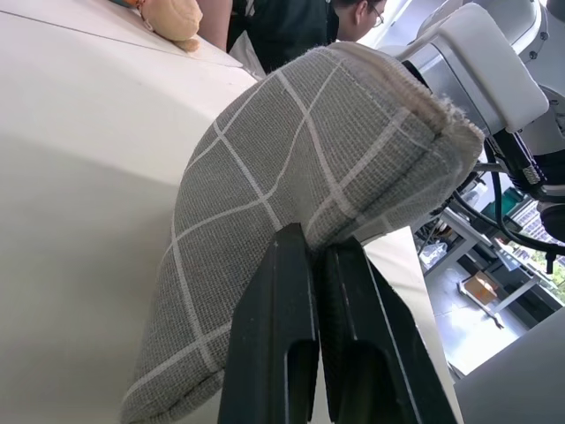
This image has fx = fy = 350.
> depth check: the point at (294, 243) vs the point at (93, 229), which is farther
point at (93, 229)
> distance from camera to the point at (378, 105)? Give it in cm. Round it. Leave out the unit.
8
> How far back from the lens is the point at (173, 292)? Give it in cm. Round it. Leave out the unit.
11
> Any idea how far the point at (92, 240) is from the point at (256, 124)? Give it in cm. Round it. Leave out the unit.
8
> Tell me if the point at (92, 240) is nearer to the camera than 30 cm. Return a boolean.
True
